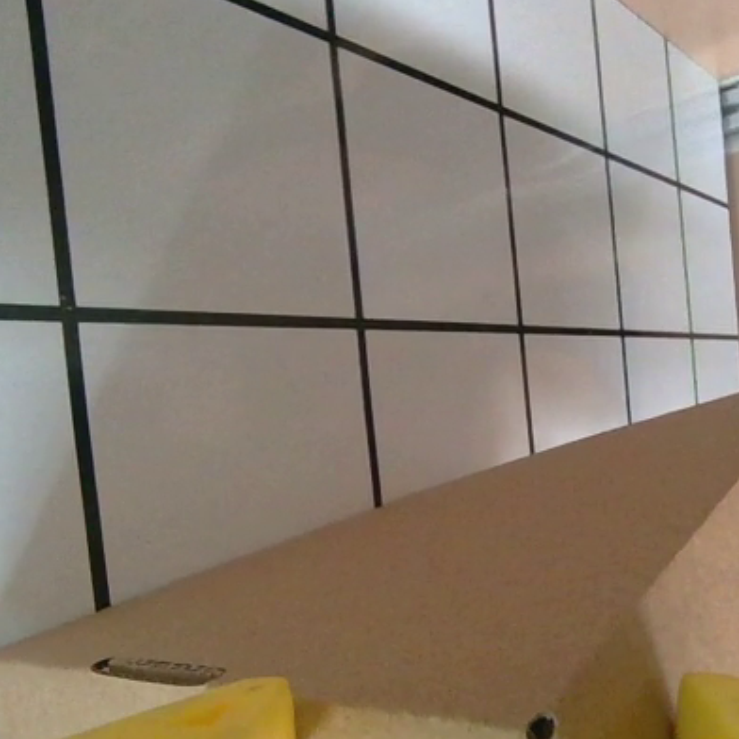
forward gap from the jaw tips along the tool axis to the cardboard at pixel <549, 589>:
24 millimetres
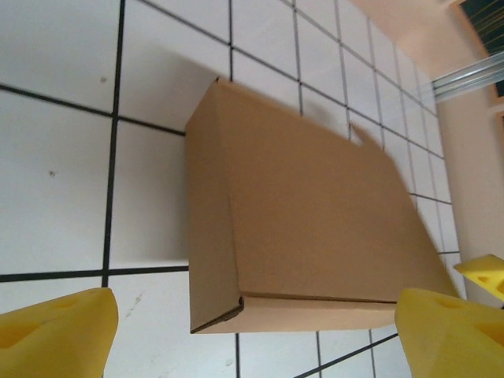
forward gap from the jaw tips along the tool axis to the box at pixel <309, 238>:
82 millimetres
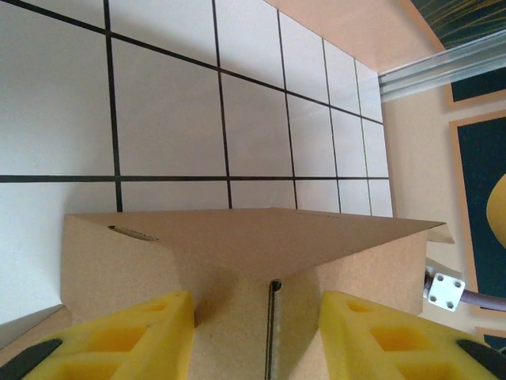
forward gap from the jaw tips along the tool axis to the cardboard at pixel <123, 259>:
33 millimetres
